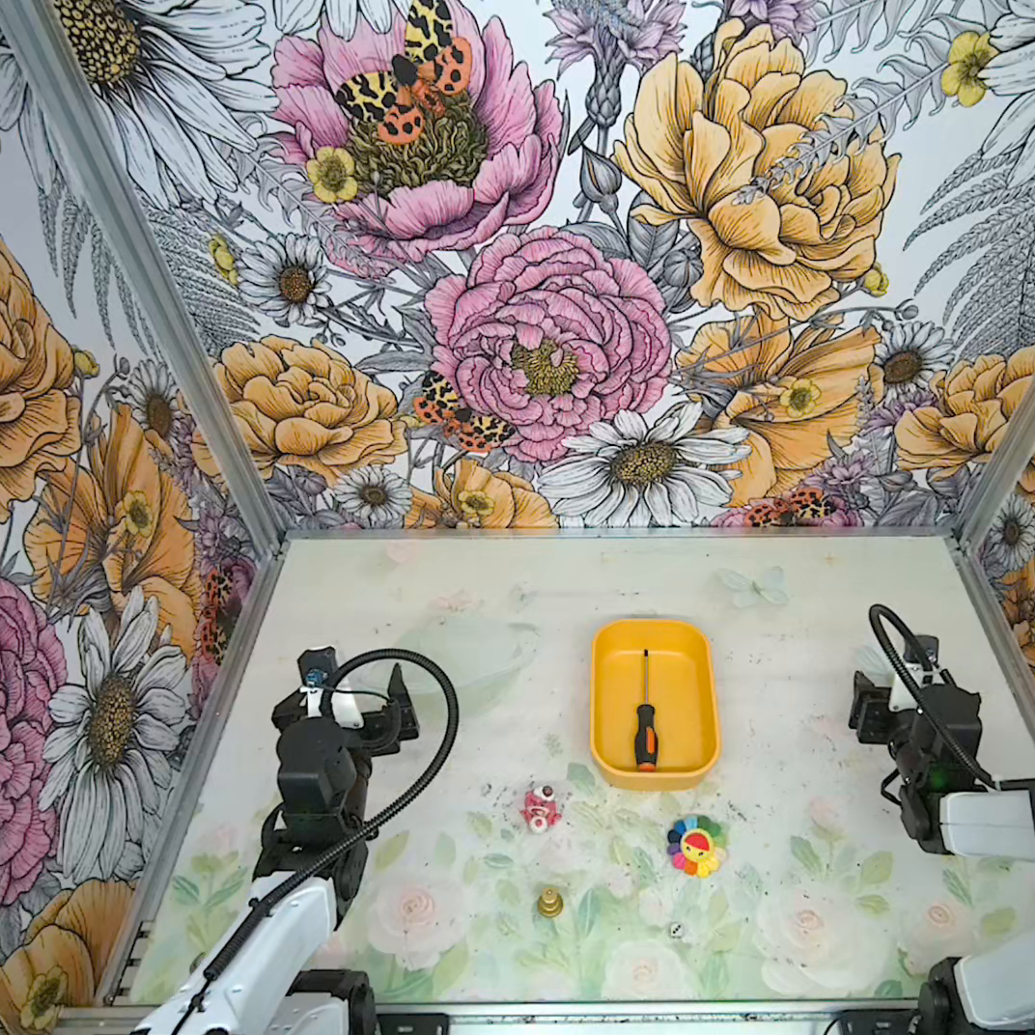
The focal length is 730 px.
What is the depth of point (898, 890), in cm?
86.8
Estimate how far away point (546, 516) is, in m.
1.26
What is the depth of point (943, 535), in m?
1.27
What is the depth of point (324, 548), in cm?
123.1
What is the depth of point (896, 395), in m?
1.08
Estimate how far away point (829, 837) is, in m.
0.91
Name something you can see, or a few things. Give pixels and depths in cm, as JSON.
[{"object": "multicolour round toy", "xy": [696, 843], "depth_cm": 88.1}, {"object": "small pink toy", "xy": [541, 812], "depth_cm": 87.9}]
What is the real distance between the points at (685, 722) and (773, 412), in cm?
48.2
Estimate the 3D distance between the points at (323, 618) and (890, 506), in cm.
94.9
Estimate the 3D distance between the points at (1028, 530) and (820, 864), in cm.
63.2
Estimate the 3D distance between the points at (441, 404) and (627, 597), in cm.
40.4
